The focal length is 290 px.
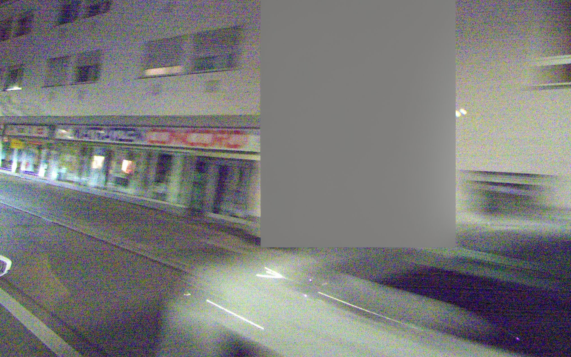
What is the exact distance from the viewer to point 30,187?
42.6 ft

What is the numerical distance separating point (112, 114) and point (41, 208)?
14.3 ft

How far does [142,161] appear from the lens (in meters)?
12.6

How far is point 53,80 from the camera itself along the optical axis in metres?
13.7

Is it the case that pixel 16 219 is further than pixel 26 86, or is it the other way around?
pixel 26 86

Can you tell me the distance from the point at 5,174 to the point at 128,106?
1314 cm

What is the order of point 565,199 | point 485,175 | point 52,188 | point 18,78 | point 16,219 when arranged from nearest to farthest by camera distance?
1. point 565,199
2. point 485,175
3. point 16,219
4. point 52,188
5. point 18,78

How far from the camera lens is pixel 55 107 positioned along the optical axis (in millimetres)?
13222

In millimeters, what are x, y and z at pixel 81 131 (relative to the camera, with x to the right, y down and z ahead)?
(-10054, -2611, 14387)

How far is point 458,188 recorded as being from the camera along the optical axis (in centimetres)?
531

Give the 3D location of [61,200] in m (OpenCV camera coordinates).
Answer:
(-8.00, 0.46, 10.41)

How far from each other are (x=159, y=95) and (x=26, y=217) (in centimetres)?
518

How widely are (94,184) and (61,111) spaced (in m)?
3.38

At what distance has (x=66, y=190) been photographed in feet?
45.9

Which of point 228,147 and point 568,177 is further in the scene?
point 228,147

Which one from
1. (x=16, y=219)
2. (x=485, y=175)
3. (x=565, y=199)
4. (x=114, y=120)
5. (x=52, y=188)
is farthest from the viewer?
(x=52, y=188)

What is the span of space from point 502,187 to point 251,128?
713 cm

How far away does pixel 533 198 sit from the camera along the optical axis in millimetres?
5082

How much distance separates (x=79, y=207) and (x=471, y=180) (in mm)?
10914

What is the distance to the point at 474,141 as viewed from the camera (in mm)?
5253

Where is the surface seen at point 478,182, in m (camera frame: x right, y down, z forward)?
(3.59, -0.07, 5.48)

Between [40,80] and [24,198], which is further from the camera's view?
[40,80]

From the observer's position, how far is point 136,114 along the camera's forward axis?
1056 cm
